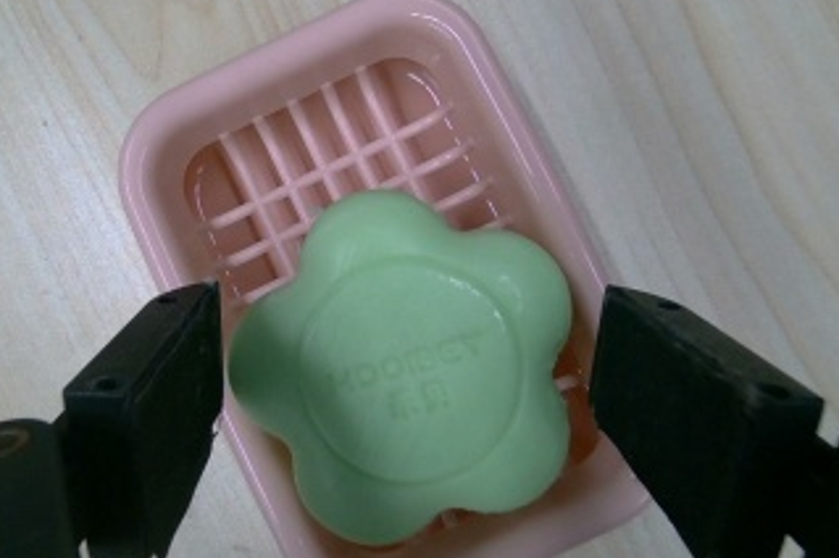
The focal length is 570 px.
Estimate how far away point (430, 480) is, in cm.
9.7
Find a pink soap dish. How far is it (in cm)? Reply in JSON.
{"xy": [369, 103], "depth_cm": 13.5}
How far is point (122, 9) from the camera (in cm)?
15.5
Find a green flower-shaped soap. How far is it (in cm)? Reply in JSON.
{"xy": [393, 359], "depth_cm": 9.8}
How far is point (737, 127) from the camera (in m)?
0.15
